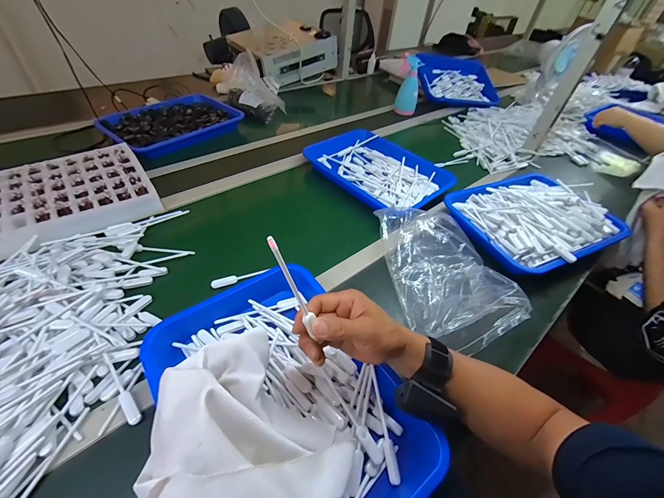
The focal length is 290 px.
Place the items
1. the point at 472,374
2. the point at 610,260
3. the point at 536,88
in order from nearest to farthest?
the point at 472,374
the point at 610,260
the point at 536,88

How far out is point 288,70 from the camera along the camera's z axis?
116.6 cm

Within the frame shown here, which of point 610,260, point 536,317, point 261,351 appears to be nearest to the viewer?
point 261,351

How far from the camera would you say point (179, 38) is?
5.826ft

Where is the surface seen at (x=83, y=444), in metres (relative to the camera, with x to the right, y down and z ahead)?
(-0.303, 0.238, 0.352)

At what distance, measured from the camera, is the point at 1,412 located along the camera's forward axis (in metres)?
0.341

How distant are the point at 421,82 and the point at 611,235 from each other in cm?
89.2

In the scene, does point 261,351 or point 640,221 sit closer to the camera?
point 261,351

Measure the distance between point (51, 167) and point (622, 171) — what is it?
63.64 inches

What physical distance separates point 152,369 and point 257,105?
0.907m

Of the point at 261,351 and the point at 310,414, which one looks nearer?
the point at 261,351

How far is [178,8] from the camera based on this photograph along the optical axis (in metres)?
1.715

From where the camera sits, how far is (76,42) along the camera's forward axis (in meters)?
1.537

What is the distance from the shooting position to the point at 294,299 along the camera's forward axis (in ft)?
1.636

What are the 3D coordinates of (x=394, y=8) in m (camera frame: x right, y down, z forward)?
(0.489, -1.872, 2.252)

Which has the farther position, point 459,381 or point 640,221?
point 640,221

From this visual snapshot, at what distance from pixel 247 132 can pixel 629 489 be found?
1085mm

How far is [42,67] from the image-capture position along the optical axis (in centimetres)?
151.8

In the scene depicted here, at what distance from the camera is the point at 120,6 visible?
1.578 meters

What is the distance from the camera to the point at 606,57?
1.653m

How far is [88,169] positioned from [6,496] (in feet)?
1.946

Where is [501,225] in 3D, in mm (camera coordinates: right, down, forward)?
(362, -50, 619)

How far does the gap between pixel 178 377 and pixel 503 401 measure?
36.9 centimetres
